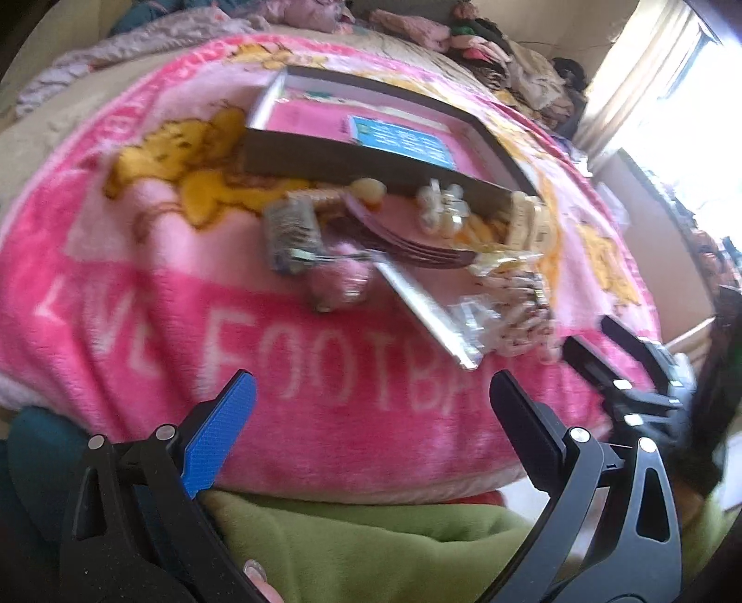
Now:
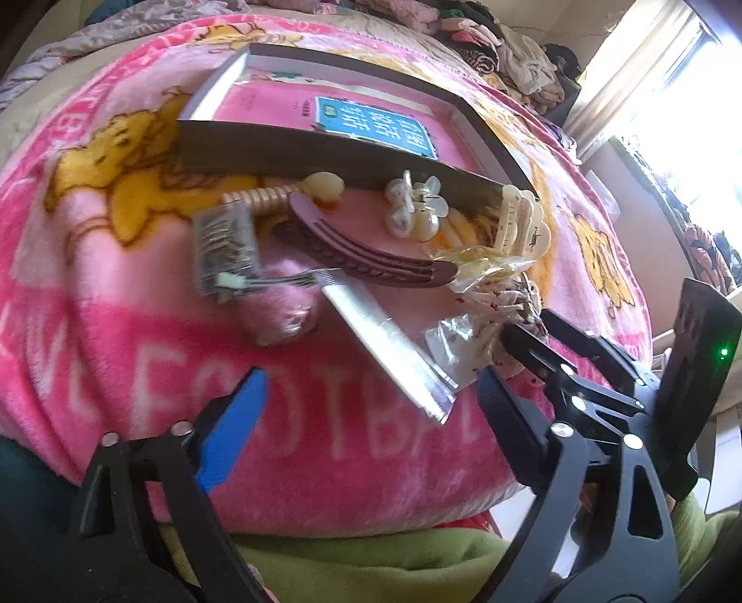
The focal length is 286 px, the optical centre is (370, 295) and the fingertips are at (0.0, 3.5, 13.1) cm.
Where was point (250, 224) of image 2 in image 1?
[313, 215]
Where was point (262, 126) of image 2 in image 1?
[313, 138]
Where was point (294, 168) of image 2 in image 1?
[340, 175]
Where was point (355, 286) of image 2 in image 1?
[399, 266]
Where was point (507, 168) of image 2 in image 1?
[517, 179]
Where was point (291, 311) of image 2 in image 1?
[354, 278]
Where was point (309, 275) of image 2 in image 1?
[364, 254]
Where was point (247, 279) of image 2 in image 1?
[315, 255]
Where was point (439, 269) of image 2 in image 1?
[464, 256]
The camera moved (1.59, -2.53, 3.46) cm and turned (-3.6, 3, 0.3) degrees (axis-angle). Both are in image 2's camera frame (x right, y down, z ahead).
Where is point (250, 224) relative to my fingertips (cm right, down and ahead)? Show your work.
Match in image 1: (313, 215)
Lens distortion: too large to triangulate
Depth ≈ 13.4 cm
Right of the camera ≈ -6.1 cm
Down from the camera ≈ -3.6 cm
From the fingertips = (right, down, depth) − fingertips = (-6.1, -3.6, 13.4) − (0.0, 3.5, 13.1) = (-6.1, -7.1, 0.3) cm
Is that point where the fingertips would close? no
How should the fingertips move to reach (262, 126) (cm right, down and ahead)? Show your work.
Match in image 1: (313, 138)
Lens distortion: too large to triangulate
Depth ≈ 13.5 cm
Right of the camera ≈ -6.2 cm
Down from the camera ≈ -9.7 cm
From the fingertips = (right, down, depth) − fingertips = (-6.2, -9.7, 13.5) − (0.0, 3.5, 13.1) = (-6.2, -13.2, 0.4) cm
Is that point where the fingertips would close? no
